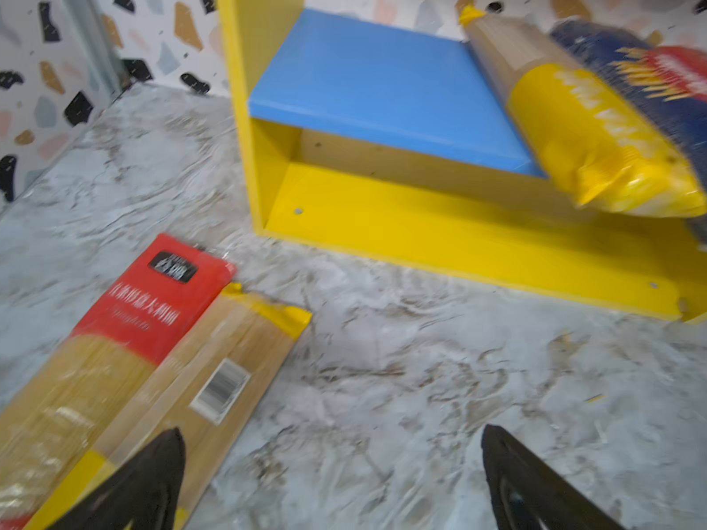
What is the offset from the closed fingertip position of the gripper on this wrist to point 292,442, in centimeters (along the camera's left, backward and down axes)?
(4.2, -13.6, 7.6)

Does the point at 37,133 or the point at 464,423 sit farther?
the point at 37,133

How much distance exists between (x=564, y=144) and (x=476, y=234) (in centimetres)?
16.8

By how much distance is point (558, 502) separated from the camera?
64 mm

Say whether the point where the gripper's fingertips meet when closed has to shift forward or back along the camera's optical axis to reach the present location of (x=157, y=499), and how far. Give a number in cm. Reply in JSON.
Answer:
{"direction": "back", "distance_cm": 1.7}

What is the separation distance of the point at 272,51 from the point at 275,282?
0.20m

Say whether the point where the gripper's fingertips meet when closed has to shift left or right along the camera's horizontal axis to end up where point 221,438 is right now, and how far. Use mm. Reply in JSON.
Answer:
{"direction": "left", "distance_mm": 87}

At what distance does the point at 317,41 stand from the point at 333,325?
26.0cm

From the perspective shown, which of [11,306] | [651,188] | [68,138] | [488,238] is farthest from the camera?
[68,138]

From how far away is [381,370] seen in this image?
0.27 m

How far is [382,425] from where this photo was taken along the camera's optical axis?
24.5cm

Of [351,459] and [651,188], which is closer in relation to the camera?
[651,188]

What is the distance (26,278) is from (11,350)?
7.0 centimetres

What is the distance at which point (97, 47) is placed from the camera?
1.458ft

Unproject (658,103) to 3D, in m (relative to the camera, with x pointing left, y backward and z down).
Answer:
(-0.230, -0.248, -0.114)

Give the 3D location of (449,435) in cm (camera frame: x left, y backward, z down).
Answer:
(-8.0, -25.0, 13.4)

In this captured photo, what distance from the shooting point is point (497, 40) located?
11.84 inches

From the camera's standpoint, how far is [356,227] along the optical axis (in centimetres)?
35.2

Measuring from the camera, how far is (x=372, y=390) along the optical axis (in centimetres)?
26.0

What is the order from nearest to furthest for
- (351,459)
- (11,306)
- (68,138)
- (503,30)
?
(351,459) → (11,306) → (503,30) → (68,138)

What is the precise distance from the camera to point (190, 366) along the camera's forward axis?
0.691ft

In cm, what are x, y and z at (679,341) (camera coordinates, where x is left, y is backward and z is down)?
(-35.6, -34.6, 7.9)

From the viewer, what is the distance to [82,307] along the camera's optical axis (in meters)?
0.26

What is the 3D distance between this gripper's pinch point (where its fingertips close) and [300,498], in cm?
16.0

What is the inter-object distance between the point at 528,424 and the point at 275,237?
11.77 inches

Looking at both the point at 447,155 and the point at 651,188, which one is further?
the point at 447,155

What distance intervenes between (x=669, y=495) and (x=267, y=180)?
1.436 feet
